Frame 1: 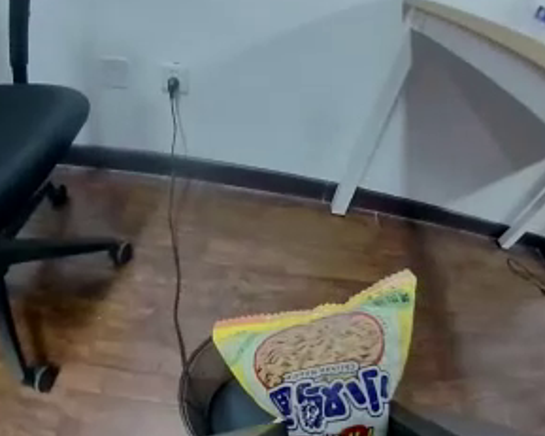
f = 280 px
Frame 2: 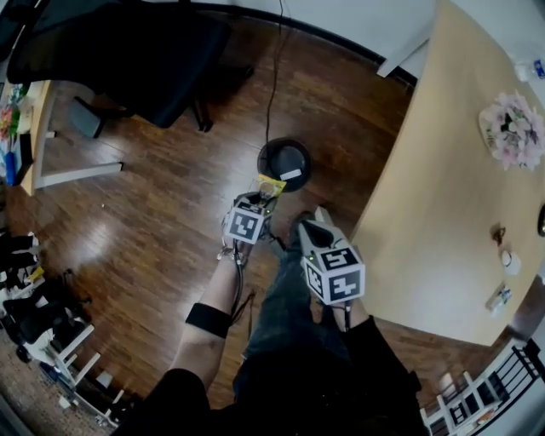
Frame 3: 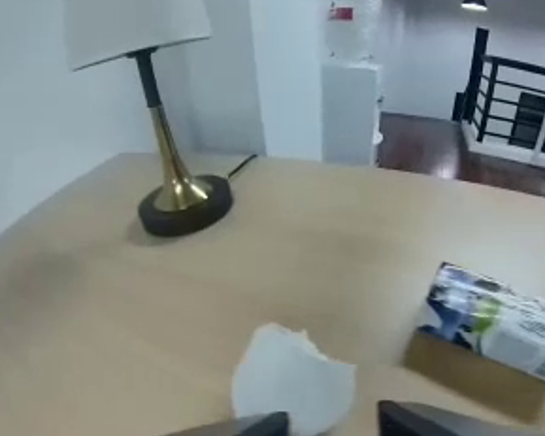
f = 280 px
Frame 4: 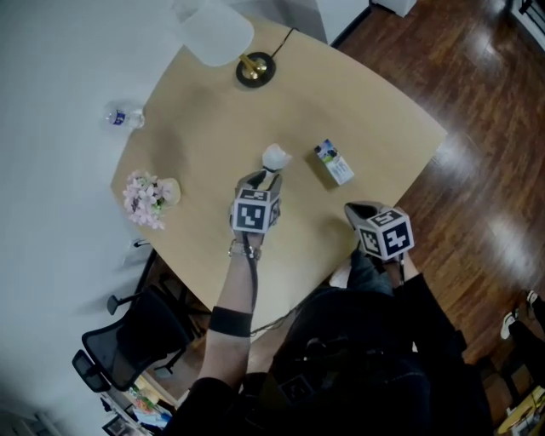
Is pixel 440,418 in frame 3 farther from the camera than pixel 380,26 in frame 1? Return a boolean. False
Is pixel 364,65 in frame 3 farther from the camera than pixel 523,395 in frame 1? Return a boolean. True
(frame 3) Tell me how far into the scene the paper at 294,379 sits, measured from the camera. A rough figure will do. 12 cm.
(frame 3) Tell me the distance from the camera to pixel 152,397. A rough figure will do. 18 cm.
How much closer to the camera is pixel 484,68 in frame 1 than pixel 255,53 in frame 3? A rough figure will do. 46 cm.
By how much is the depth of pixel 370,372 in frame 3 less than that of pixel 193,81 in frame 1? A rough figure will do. 67 cm.
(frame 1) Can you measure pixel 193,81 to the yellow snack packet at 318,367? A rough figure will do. 92 cm.
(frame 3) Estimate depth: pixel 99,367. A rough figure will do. 21 cm.
